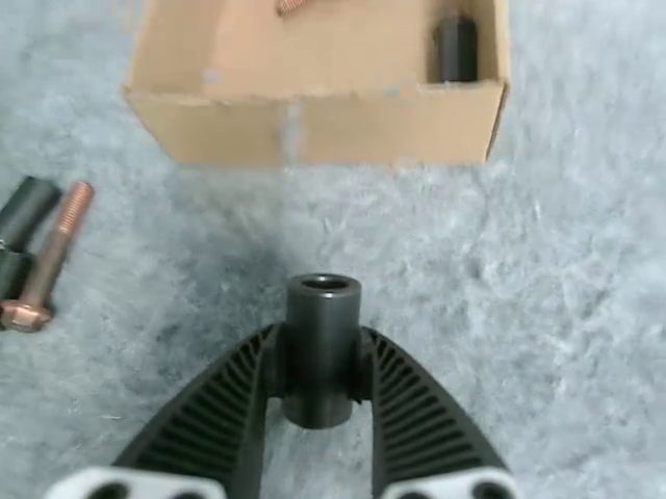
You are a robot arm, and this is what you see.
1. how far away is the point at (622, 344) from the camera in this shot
174 millimeters
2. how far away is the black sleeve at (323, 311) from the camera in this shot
115 millimeters
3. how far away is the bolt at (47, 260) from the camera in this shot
212 millimeters
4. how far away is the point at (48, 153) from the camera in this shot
246 millimeters
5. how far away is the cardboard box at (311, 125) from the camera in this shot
193 millimeters
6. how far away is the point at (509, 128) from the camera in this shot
216 millimeters
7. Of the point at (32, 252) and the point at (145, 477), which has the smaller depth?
the point at (145, 477)
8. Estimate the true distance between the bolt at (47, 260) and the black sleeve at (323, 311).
162 millimeters
